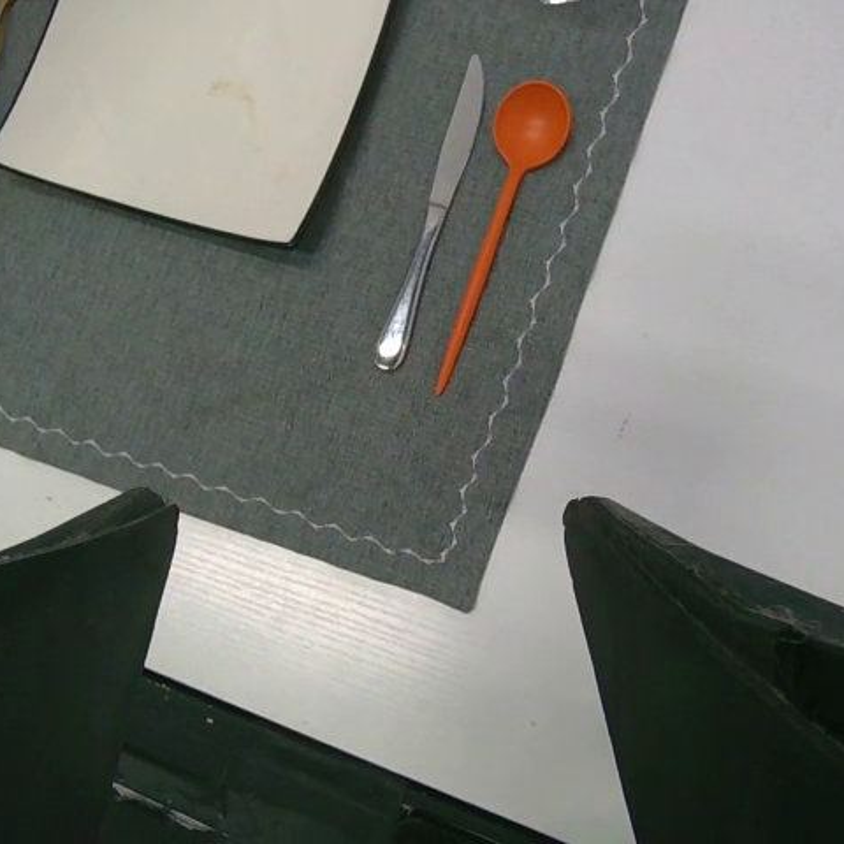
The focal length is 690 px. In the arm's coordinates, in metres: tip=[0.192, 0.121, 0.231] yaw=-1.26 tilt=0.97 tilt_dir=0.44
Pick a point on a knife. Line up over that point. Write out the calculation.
Knife: at (392, 343)
Spot straight below the gripper: (450, 489)
Error right in the picture ≈ -0.032 m
Error up in the picture ≈ 0.078 m
Picture right, in the arm's axes = (cos(yaw), sin(yaw)) = (cos(-1.26), sin(-1.26)) = (0.306, -0.952)
Picture up, in the arm's axes = (-sin(yaw), cos(yaw)) = (0.952, 0.306)
Move = error right * picture right + error up * picture up = -0.032 * (0.306, -0.952) + 0.078 * (0.952, 0.306) = (0.064, 0.054) m
Target = tip + move = (0.192, 0.121) + (0.064, 0.054) = (0.256, 0.175) m
Distance to move = sqrt(0.064^2 + 0.054^2) = 0.084 m
Lined up already (within 0.02 m)? 0.084 >= 0.02, so no
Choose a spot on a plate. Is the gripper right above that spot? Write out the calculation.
Plate: at (197, 113)
Spot straight below the gripper: (450, 489)
Error right in the picture ≈ -0.150 m
Error up in the picture ≈ 0.220 m
Picture right, in the arm's axes = (cos(yaw), sin(yaw)) = (cos(-1.26), sin(-1.26)) = (0.306, -0.952)
Picture up, in the arm's axes = (-sin(yaw), cos(yaw)) = (0.952, 0.306)
Move = error right * picture right + error up * picture up = -0.150 * (0.306, -0.952) + 0.220 * (0.952, 0.306) = (0.164, 0.210) m
Target = tip + move = (0.192, 0.121) + (0.164, 0.210) = (0.356, 0.331) m
Distance to move = sqrt(0.164^2 + 0.210^2) = 0.266 m
Lined up (within 0.02 m)? 0.266 >= 0.02, so no
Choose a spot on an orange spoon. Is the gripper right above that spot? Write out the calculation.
Orange spoon: at (533, 115)
Spot straight below the gripper: (450, 489)
Error right in the picture ≈ 0.046 m
Error up in the picture ≈ 0.201 m
Picture right, in the arm's axes = (cos(yaw), sin(yaw)) = (cos(-1.26), sin(-1.26)) = (0.306, -0.952)
Picture up, in the arm's axes = (-sin(yaw), cos(yaw)) = (0.952, 0.306)
Move = error right * picture right + error up * picture up = 0.046 * (0.306, -0.952) + 0.201 * (0.952, 0.306) = (0.205, 0.018) m
Target = tip + move = (0.192, 0.121) + (0.205, 0.018) = (0.397, 0.139) m
Distance to move = sqrt(0.205^2 + 0.018^2) = 0.206 m
Lined up (within 0.02 m)? 0.206 >= 0.02, so no
